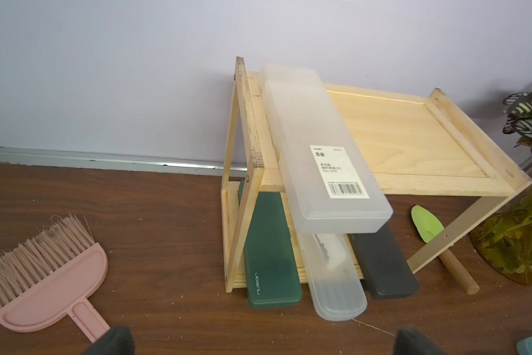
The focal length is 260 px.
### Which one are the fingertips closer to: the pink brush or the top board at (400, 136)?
The top board

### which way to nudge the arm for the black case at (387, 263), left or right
Right

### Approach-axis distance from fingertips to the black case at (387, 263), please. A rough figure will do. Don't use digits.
Twenty-four centimetres

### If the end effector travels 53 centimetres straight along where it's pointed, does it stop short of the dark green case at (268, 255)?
No

